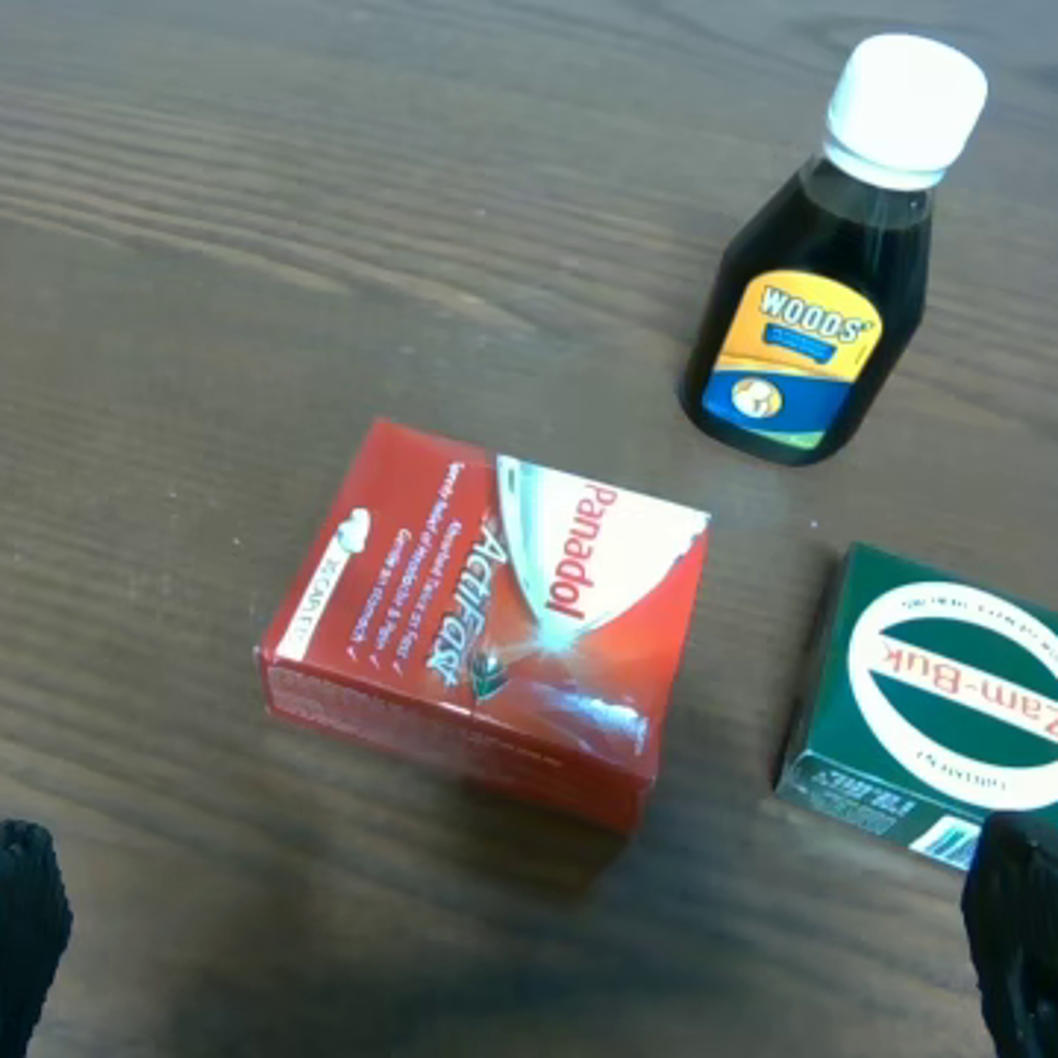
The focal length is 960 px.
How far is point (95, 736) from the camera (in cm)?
21.5
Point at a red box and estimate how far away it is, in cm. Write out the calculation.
Location: (474, 636)
Edges: (309, 553), (671, 675)
Apparent size = sqrt((671 - 309)**2 + (675 - 553)**2) = 382 px
Physical size ~ 8.3 cm
Distance from the camera = focal length * physical size / apparent size = 960 * 8.3 / 382 = 20.9 cm
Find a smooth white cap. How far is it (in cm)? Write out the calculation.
Location: (912, 86)
Edges: (839, 80), (965, 143)
Apparent size = sqrt((965 - 839)**2 + (143 - 80)**2) = 141 px
Physical size ~ 3.1 cm
Distance from the camera = focal length * physical size / apparent size = 960 * 3.1 / 141 = 21.1 cm
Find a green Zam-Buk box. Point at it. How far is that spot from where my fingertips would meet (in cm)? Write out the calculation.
Where the fingertips would meet: at (483, 868), depth ~ 9.5 cm
Green Zam-Buk box: at (950, 730), depth ~ 20.7 cm
Forward = object depth - fingertip depth = 20.7 - 9.5 = 11.2 cm
Right of the fingertips ~ 10.1 cm
Down from the fingertips ~ 1.0 cm
Straight-line distance = sqrt(forward**2 + right**2 + down**2) = sqrt(11.2**2 + 10.1**2 + 1.0**2) = 15.1 cm
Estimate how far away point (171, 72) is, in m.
0.380
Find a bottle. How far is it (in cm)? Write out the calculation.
Location: (815, 307)
Edges: (754, 218), (927, 275)
Apparent size = sqrt((927 - 754)**2 + (275 - 218)**2) = 182 px
Physical size ~ 4.4 cm
Distance from the camera = focal length * physical size / apparent size = 960 * 4.4 / 182 = 23.2 cm
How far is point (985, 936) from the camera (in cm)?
8.1
